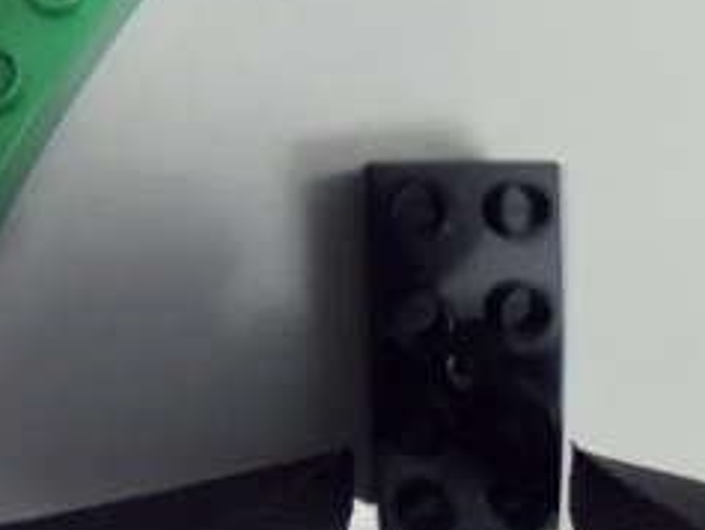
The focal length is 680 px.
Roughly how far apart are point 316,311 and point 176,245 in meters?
0.03

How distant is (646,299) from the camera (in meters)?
0.14

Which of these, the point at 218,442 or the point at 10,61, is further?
the point at 218,442

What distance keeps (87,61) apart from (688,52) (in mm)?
128

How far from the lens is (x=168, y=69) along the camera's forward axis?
4.20 inches

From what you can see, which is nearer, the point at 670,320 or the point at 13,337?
the point at 13,337

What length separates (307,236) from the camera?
11.6cm

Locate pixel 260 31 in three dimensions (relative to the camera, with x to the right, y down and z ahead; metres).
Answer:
(-0.017, -0.040, 0.111)

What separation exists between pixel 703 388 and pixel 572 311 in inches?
1.84

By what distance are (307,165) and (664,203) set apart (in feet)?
0.27

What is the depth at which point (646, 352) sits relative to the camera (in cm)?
14.0

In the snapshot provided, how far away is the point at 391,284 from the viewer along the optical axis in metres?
0.10

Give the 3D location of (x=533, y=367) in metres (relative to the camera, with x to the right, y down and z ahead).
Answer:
(0.027, 0.016, 0.100)

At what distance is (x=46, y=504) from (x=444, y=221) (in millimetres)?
82

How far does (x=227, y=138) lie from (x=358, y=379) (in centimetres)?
4.8

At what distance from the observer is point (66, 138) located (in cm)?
10.2

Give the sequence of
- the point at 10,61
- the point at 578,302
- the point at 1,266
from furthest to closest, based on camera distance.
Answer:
1. the point at 578,302
2. the point at 1,266
3. the point at 10,61

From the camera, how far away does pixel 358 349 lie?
4.70 inches

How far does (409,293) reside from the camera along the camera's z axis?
0.322 feet

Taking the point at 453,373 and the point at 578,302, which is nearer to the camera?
the point at 453,373

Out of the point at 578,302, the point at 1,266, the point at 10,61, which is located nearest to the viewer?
the point at 10,61

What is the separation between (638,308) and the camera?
13.9 cm

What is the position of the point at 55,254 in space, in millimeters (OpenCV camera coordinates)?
(-49, -2, 103)
